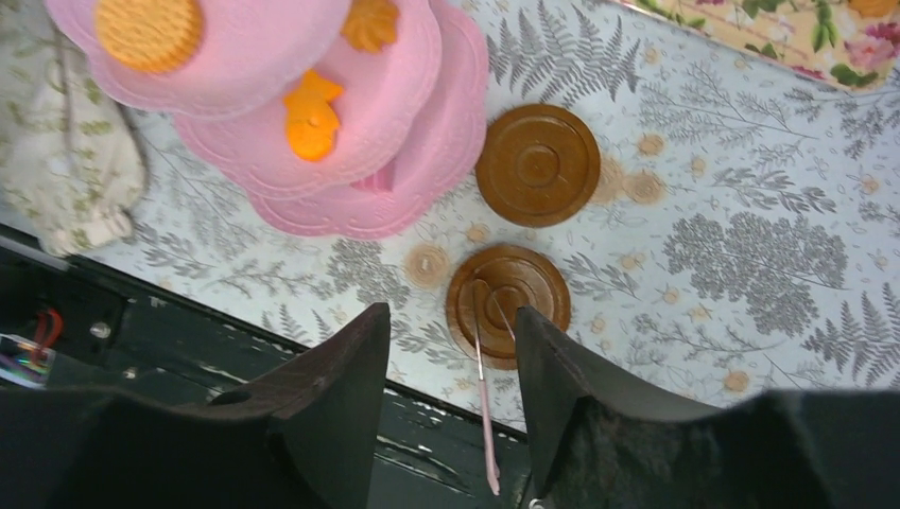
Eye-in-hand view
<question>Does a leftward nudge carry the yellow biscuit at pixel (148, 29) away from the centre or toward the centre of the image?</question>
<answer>Away from the centre.</answer>
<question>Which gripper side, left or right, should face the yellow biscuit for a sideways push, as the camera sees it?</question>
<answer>Left.</answer>
